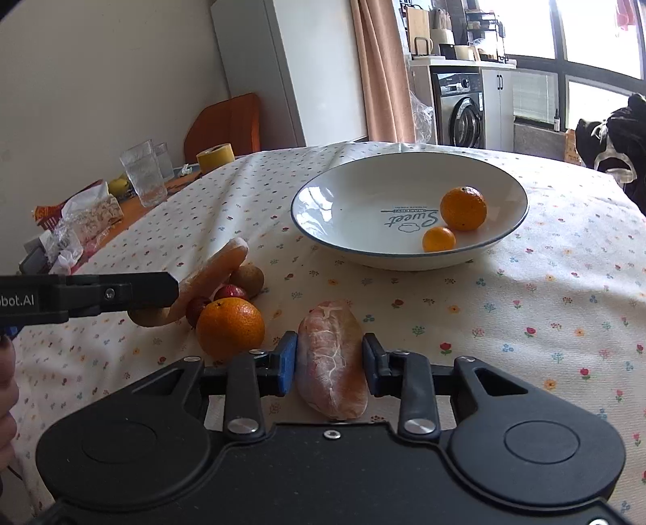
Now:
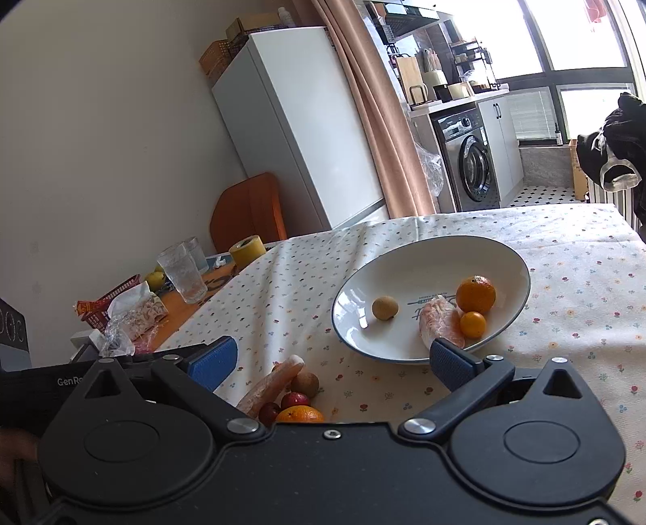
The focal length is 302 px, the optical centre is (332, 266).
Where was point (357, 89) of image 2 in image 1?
[360, 26]
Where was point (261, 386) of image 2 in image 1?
[193, 273]
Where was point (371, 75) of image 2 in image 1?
[378, 16]
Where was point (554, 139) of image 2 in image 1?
[551, 124]
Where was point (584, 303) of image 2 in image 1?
[583, 247]
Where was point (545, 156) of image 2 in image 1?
[539, 137]
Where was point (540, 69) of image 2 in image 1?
[553, 55]
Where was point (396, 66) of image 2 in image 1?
[405, 15]
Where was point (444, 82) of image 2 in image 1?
[452, 42]
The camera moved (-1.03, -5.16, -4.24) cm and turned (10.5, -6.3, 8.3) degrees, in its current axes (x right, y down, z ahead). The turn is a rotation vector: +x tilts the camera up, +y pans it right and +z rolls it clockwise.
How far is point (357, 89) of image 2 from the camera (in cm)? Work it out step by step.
Same point in image 1: (360, 26)
Lens distortion: too large to triangulate
Estimated depth ≈ 112.3 cm
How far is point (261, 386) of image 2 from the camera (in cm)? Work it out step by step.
Same point in image 1: (193, 273)
Lens distortion: too large to triangulate
Estimated depth ≈ 24.9 cm
